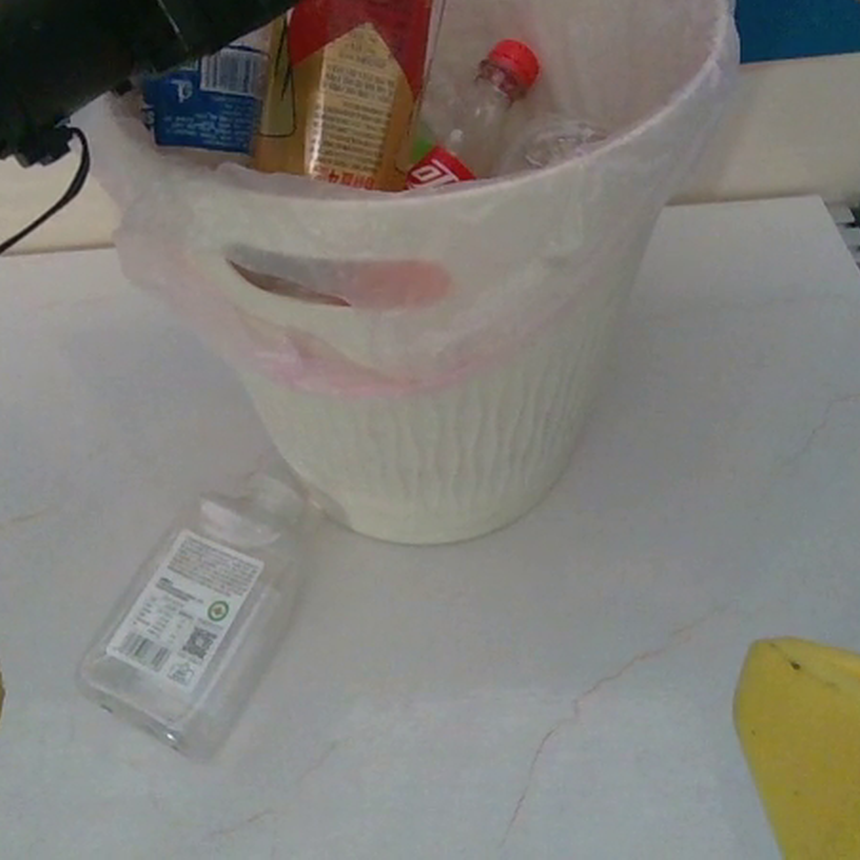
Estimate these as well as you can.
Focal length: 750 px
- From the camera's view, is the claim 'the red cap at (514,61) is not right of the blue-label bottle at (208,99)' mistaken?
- Yes
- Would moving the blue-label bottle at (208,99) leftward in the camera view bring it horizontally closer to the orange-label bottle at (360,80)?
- No
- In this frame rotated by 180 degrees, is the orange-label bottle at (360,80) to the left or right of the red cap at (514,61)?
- Right
